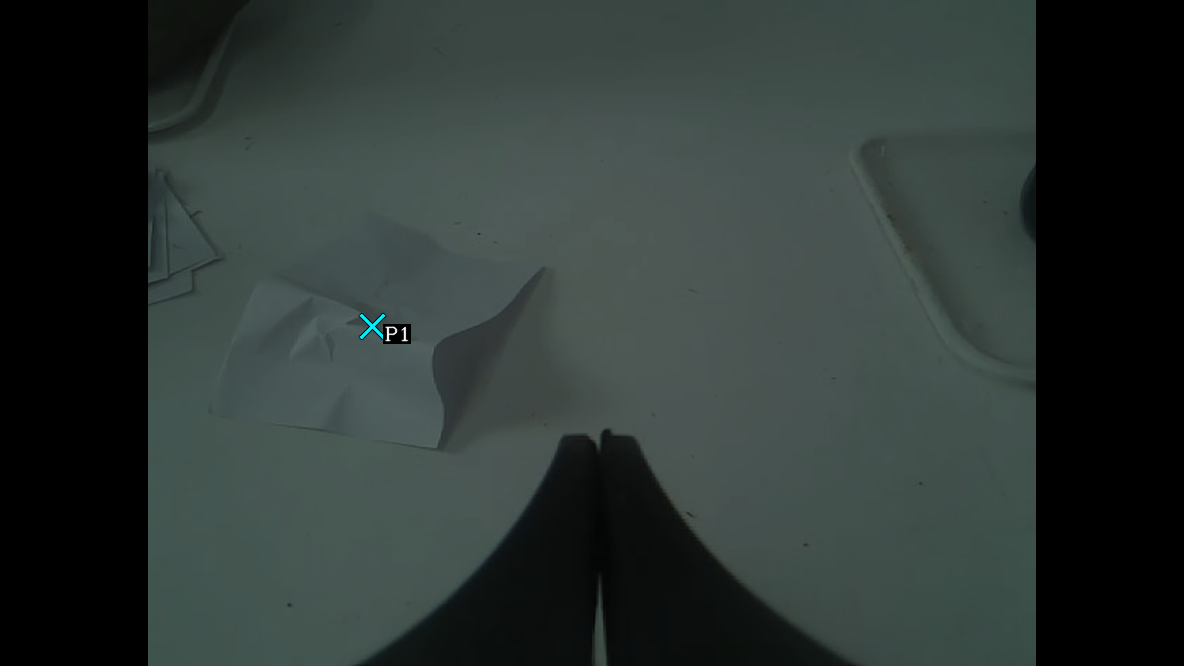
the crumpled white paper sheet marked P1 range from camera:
29.4 cm
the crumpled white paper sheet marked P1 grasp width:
11.1 cm
